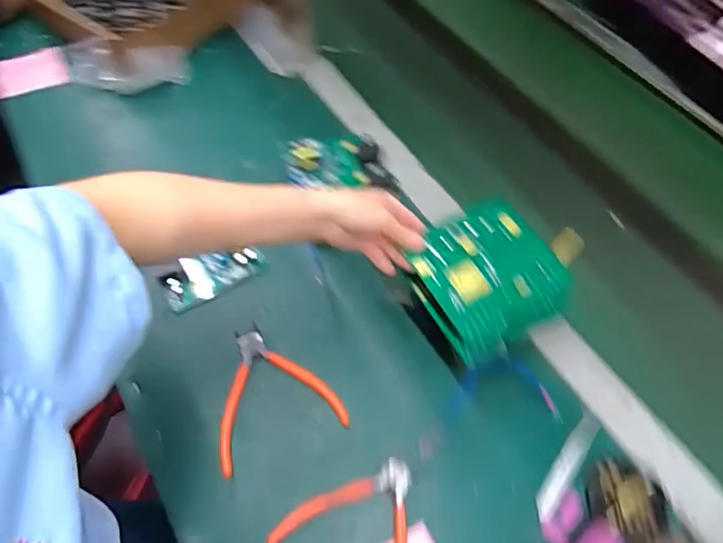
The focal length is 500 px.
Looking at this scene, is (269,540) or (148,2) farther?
(148,2)

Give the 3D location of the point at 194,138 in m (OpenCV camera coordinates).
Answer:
(-0.252, -0.201, 0.751)

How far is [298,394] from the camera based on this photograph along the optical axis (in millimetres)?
502

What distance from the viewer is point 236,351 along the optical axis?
0.52 metres

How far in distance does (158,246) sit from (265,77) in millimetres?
414

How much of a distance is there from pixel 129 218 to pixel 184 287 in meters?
0.15

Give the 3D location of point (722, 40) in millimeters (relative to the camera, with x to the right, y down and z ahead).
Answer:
(547, -351, 754)

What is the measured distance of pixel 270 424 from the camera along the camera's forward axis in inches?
19.19

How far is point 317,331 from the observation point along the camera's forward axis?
53.3cm

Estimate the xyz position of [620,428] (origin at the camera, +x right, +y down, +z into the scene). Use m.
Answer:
(0.262, 0.159, 0.502)

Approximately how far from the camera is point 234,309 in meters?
0.54

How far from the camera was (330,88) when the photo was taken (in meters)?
0.73

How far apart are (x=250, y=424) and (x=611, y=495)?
1.122 feet

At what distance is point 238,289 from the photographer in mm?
556

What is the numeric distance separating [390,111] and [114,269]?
536 millimetres

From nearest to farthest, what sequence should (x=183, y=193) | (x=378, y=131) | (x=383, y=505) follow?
(x=183, y=193) → (x=383, y=505) → (x=378, y=131)

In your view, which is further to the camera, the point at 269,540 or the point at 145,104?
the point at 145,104

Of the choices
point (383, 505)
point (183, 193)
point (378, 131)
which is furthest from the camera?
point (378, 131)

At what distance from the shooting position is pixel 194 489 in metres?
0.45

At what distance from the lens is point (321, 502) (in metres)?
0.44

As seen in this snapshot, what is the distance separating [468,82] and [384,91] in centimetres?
12.5

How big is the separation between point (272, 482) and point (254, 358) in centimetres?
12.1
